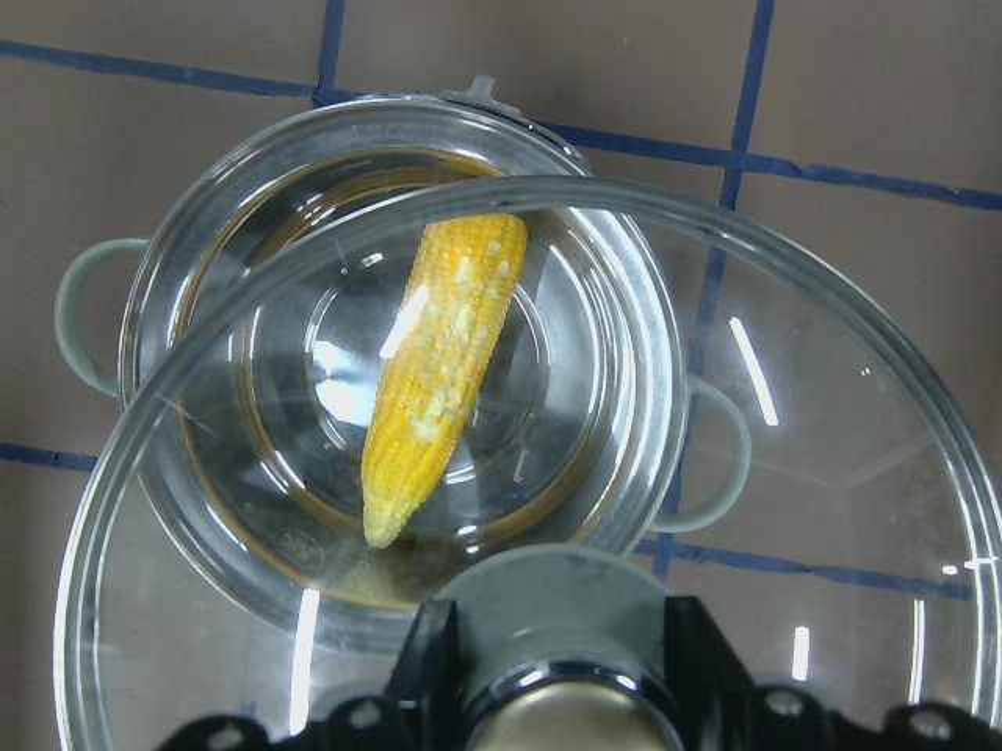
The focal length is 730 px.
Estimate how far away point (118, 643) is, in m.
0.330
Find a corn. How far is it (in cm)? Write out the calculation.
Pixel: (467, 265)
Endpoints: (384, 360), (477, 393)
Apparent size = √((477 - 384)² + (393 - 360)²) = 99 px
Physical size ≈ 4.8 cm
Depth = focal length · physical size / apparent size = 730 · 4.8 / 99 = 35.4 cm
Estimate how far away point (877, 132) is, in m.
0.418
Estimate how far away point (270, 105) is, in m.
0.419
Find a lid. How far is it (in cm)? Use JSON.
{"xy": [847, 578], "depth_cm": 45.6}
